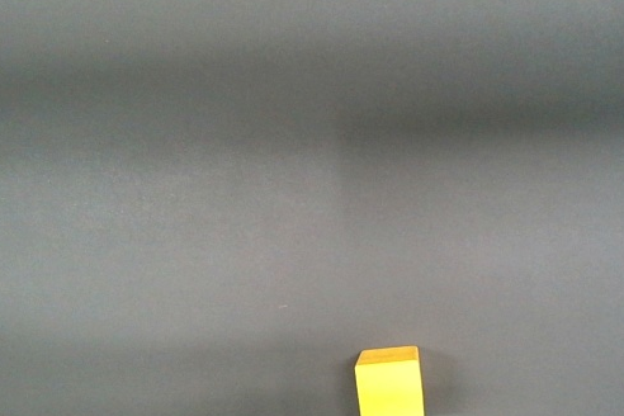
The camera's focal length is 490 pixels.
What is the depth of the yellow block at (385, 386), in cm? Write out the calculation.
Physical span ≈ 5.0 cm
Endpoints: (357, 389), (421, 383)
Apparent span = √((421 − 357)² + (389 − 383)²) = 64 px
Distance from the camera = focal length × physical span ÷ apparent span = 490 × 5.0 ÷ 64 = 38.3 cm
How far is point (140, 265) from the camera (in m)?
0.454
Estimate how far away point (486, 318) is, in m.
0.423
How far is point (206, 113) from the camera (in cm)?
43.6
